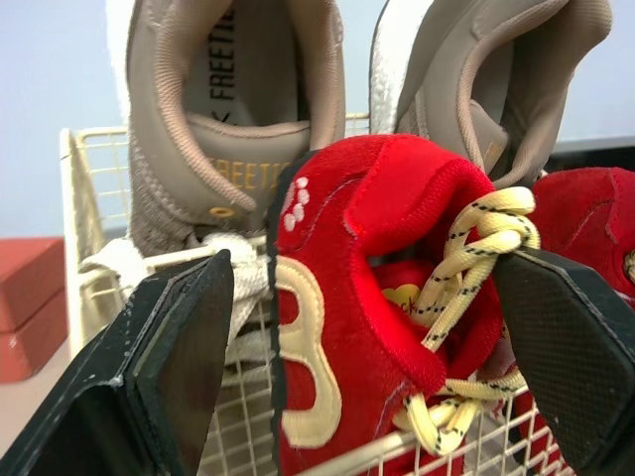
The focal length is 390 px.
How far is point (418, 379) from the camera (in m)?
0.093
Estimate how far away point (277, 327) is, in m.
0.132
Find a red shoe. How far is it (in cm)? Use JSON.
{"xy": [373, 195], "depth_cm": 9.9}
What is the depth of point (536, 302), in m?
0.079
